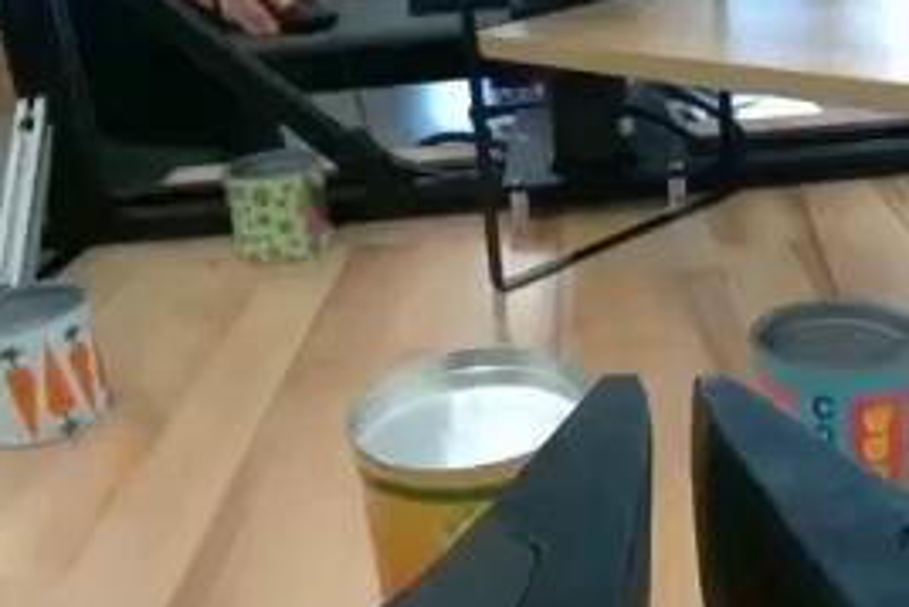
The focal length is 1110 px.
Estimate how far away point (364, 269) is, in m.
0.673
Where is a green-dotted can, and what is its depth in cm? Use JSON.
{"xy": [279, 181], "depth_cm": 69.5}
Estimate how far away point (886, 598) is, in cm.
6.4
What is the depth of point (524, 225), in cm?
71.7
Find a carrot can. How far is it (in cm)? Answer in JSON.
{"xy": [22, 334], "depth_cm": 49.7}
